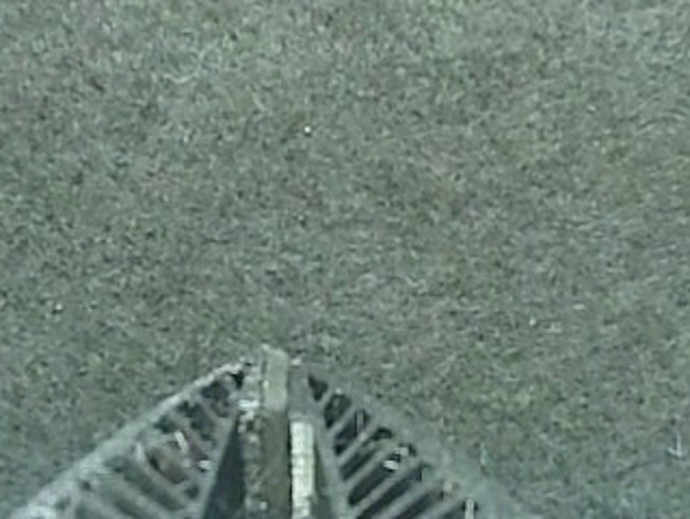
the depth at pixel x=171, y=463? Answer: Roughly 4.3 in from the viewpoint.
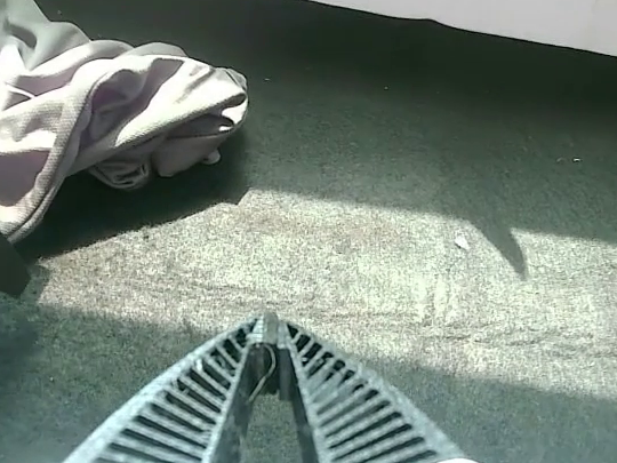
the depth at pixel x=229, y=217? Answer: Roughly 12.0 in from the viewpoint.
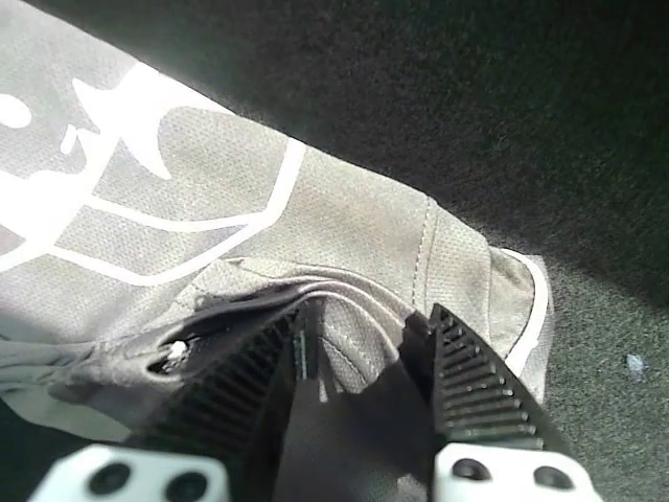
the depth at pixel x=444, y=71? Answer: Roughly 6.0 in from the viewpoint.
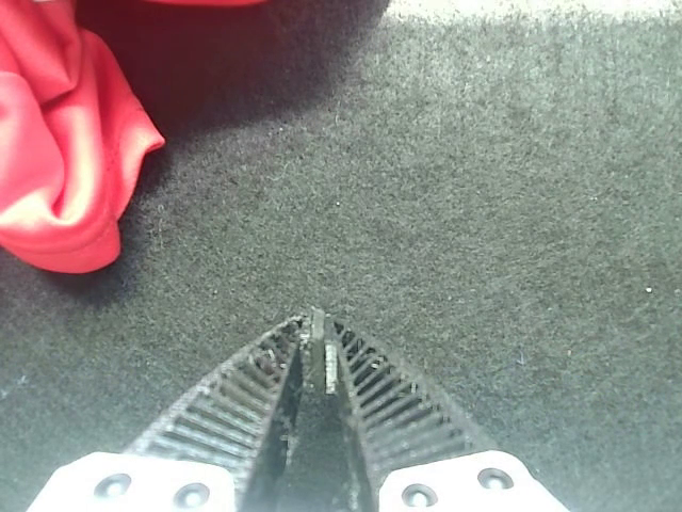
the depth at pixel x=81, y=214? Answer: Roughly 5.5 in from the viewpoint.
